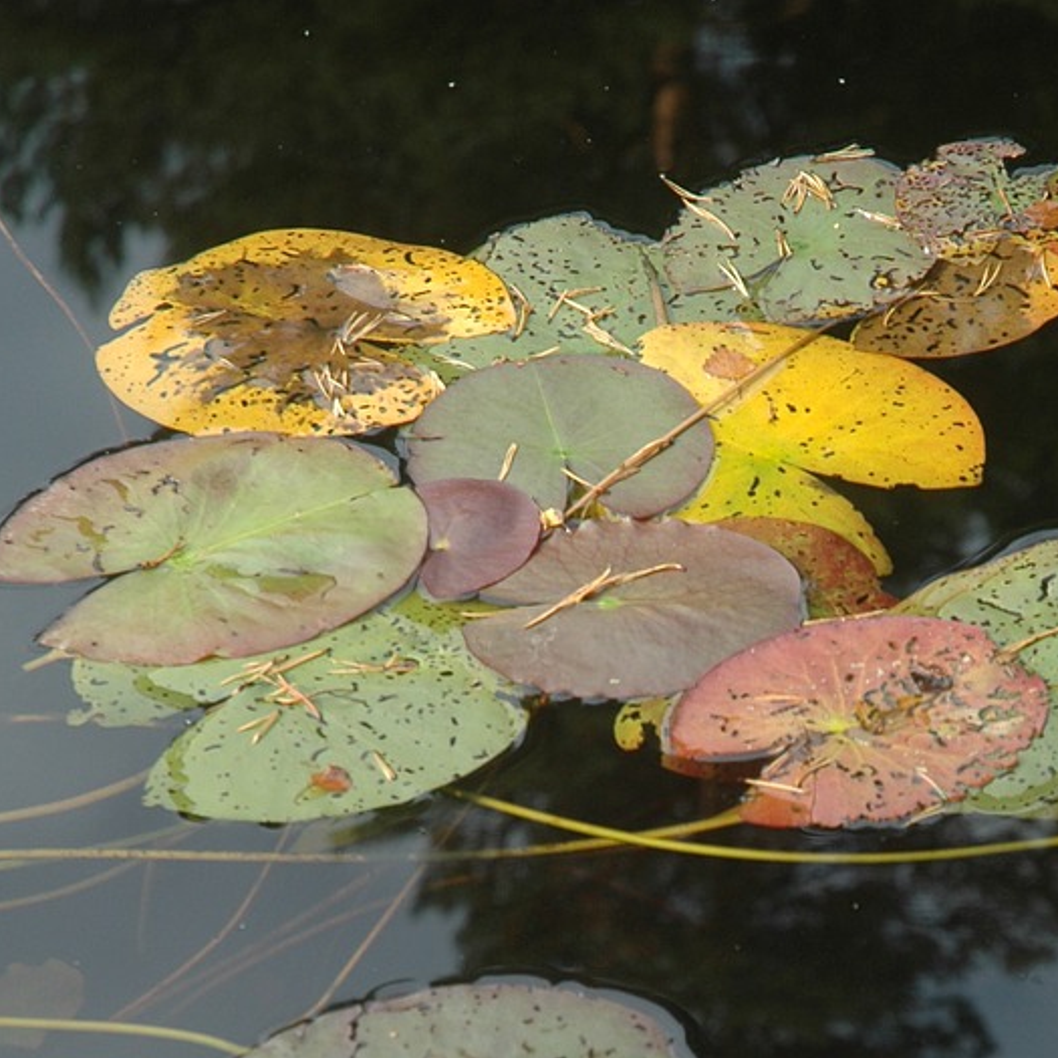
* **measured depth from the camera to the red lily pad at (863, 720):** 118.9 cm.
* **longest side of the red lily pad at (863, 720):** 14.7 cm.
